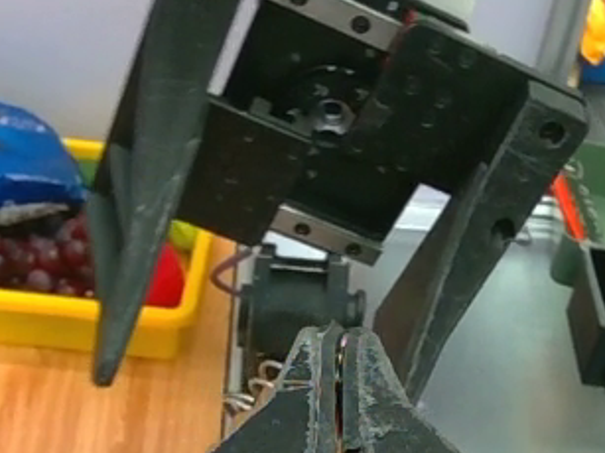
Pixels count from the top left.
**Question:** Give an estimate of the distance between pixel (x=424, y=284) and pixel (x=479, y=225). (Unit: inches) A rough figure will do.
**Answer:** roughly 1 in

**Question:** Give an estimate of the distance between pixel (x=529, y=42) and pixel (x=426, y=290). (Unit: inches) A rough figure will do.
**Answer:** roughly 25 in

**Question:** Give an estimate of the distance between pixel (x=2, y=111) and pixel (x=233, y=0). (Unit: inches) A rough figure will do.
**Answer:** roughly 25 in

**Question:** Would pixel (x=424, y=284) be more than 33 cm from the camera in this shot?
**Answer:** no

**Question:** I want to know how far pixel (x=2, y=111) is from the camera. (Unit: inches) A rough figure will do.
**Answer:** roughly 32 in

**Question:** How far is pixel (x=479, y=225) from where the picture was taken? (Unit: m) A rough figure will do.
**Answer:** roughly 0.25 m

